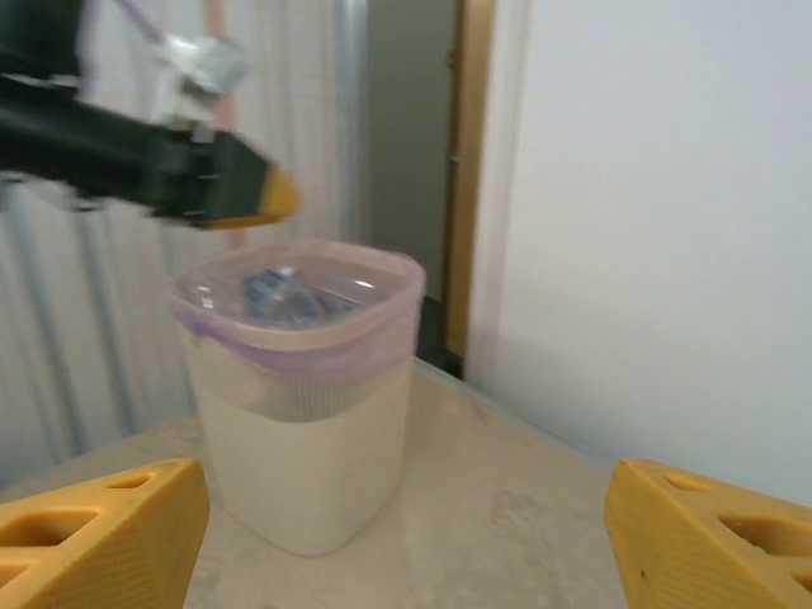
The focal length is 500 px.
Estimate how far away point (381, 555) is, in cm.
57.4
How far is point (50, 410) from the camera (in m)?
0.740
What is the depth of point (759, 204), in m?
0.569
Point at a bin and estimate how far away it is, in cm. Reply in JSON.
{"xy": [302, 402], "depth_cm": 47.8}
